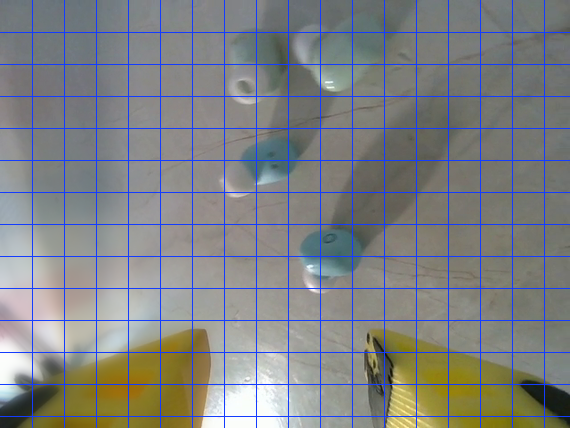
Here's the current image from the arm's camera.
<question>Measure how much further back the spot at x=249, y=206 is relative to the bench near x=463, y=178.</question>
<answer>5.2 cm</answer>
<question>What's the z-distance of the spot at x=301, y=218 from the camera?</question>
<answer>13.3 cm</answer>
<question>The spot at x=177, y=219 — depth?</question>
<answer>18.2 cm</answer>
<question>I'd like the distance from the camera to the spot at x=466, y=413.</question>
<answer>5.6 cm</answer>
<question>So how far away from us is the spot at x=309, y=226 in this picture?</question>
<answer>13.1 cm</answer>
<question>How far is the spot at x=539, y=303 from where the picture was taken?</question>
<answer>9.2 cm</answer>
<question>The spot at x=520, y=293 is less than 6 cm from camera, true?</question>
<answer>no</answer>
